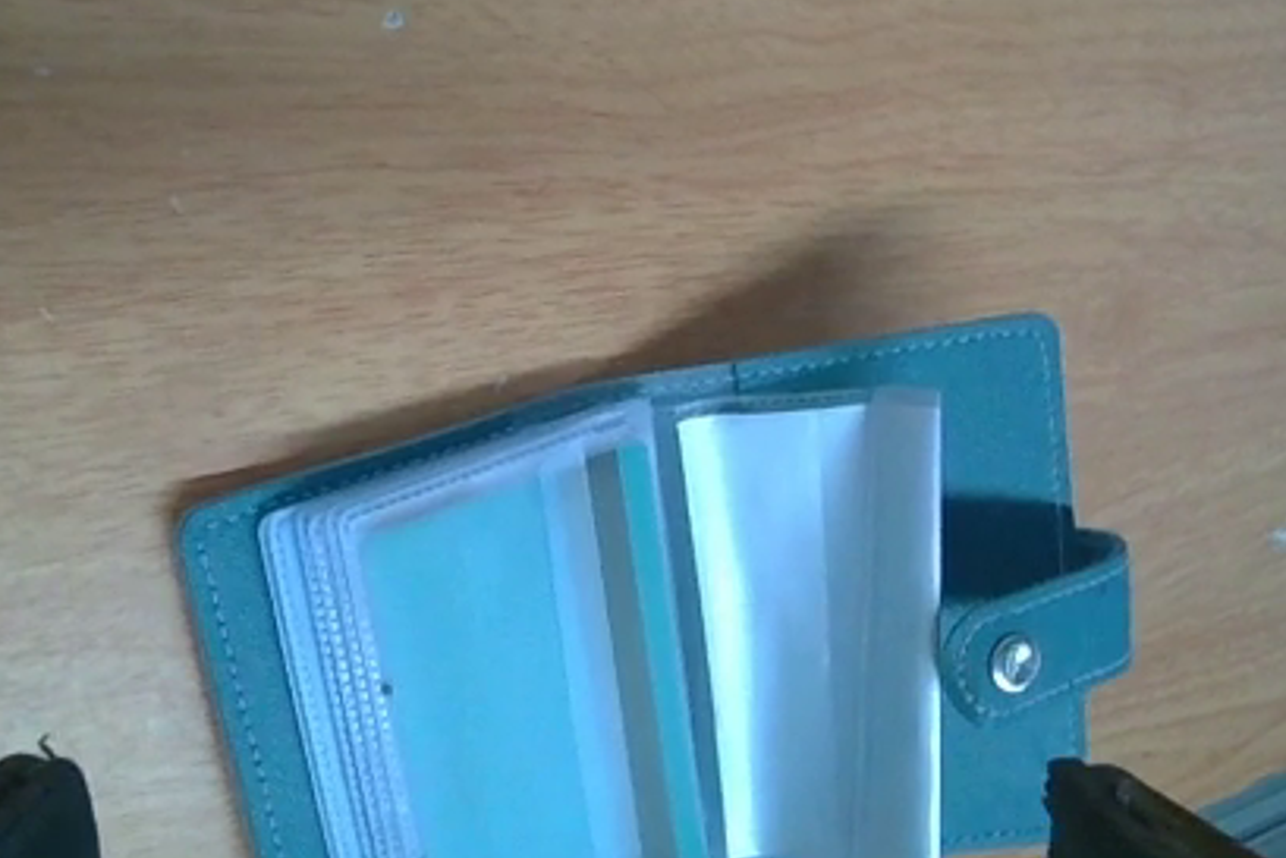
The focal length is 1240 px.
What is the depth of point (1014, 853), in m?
0.30
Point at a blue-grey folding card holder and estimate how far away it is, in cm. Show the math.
Position in the image: (602, 652)
Opposite edges: (240, 794), (1125, 551)
Size in the image = sqrt((1125 - 240)**2 + (794 - 551)**2) = 918 px
Real size ~ 15.3 cm
Depth = focal length * real size / size in the image = 1240 * 15.3 / 918 = 20.7 cm
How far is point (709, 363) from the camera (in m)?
0.23
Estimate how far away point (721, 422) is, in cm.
21.4
